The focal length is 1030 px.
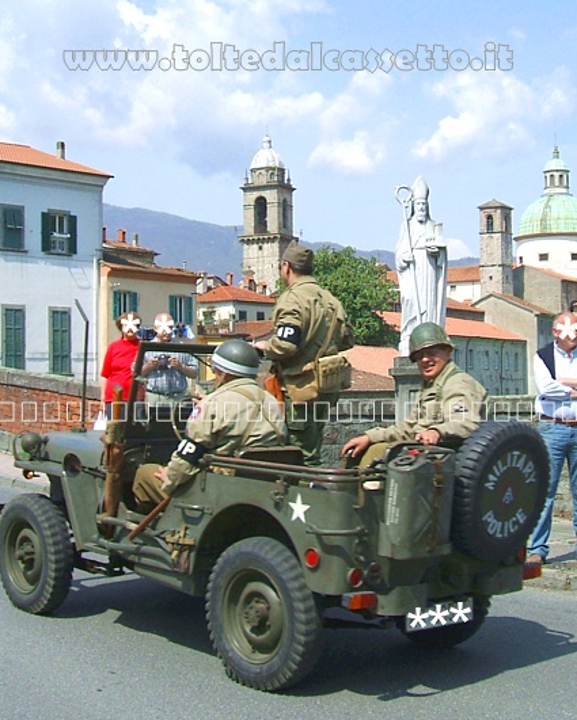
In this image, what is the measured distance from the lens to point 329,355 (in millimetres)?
6875

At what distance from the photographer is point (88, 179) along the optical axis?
4472cm

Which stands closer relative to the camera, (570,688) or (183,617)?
(570,688)

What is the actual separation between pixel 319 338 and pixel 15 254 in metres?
37.1

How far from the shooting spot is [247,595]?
17.8 ft

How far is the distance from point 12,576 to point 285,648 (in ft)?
8.92

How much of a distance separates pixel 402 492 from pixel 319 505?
0.42 meters

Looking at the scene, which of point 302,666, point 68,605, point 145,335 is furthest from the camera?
point 145,335

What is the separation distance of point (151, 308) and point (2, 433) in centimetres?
3005

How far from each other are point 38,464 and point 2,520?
1.53 feet

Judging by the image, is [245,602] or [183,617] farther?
[183,617]

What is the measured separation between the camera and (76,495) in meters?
6.79

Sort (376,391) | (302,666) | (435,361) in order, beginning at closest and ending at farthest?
1. (302,666)
2. (435,361)
3. (376,391)

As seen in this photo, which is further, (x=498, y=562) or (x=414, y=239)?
(x=414, y=239)

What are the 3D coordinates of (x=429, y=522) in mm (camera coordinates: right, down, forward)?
(700, 807, 5090)

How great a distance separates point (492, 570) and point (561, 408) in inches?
129

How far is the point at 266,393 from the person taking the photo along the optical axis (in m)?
6.00

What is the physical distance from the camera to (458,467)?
527cm

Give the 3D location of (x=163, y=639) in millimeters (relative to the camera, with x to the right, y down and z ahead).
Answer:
(-785, 1757, 6450)

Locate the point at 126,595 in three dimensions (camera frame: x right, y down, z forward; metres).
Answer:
(-1.20, 1.75, 7.62)

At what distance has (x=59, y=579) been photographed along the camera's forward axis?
22.1ft

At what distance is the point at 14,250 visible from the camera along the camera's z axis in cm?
4194

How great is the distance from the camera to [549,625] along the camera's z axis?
22.7 ft
